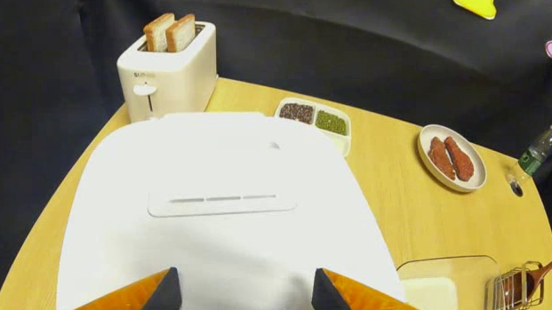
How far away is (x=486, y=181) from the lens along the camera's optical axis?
521mm

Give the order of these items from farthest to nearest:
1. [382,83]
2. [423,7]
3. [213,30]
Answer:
[382,83] → [423,7] → [213,30]

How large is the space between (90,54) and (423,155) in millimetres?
822

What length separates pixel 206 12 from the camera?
54.3 centimetres

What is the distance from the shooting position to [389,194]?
44.2cm

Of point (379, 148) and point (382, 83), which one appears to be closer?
point (379, 148)

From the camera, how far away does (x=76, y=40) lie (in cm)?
51.3

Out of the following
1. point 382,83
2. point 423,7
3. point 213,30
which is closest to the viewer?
point 213,30

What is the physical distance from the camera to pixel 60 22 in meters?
0.440

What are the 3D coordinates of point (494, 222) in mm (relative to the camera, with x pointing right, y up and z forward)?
(450, -152, 435)

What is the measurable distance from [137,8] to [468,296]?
0.926 metres

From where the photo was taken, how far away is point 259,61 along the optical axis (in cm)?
62.9

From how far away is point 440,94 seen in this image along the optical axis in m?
0.670

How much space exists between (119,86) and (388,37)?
0.717 m

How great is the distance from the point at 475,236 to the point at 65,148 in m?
0.989

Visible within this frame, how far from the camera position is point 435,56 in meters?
0.587

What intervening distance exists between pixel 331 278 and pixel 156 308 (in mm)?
93

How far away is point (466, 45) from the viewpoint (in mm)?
553

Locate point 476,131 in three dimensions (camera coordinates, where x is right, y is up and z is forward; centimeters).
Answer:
(62.3, 8.2, 71.3)

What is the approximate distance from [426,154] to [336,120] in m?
0.193

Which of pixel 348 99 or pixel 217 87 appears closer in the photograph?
pixel 217 87

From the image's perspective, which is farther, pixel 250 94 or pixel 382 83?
pixel 382 83

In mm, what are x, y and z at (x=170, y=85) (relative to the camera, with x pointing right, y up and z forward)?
(-145, 109, 361)
